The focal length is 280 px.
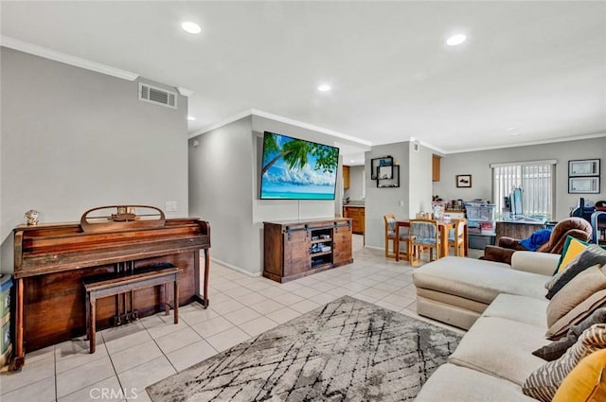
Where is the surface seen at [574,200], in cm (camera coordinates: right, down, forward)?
(595, -2, 609)

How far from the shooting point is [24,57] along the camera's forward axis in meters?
2.47

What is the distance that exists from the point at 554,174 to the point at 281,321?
7.20 metres

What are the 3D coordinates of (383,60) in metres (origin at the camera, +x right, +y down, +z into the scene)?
(0.78, -1.38, 2.71)

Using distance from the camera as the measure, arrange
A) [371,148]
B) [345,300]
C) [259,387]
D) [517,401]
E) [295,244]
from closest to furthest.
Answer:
[517,401] < [259,387] < [345,300] < [295,244] < [371,148]

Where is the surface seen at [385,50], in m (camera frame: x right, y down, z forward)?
(0.76, -1.37, 2.54)

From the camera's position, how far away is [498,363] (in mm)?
1298

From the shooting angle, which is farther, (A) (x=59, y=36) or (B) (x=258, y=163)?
(B) (x=258, y=163)

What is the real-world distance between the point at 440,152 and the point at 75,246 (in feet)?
26.5

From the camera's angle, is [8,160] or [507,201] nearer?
[8,160]

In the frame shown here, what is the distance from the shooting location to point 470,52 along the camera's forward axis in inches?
101

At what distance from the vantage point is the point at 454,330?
8.31 feet

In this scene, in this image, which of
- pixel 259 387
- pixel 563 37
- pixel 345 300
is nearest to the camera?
pixel 259 387

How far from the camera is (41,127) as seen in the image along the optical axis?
254 centimetres

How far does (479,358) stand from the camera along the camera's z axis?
4.42 feet

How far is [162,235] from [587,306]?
3.19 meters

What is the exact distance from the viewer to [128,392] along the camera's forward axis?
1.78 metres

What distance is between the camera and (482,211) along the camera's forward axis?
6707 millimetres

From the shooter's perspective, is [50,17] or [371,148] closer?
[50,17]

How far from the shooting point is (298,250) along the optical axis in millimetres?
4191

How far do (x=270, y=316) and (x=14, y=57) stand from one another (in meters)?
3.31

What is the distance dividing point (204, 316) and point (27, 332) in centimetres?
136

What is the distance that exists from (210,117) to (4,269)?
124 inches
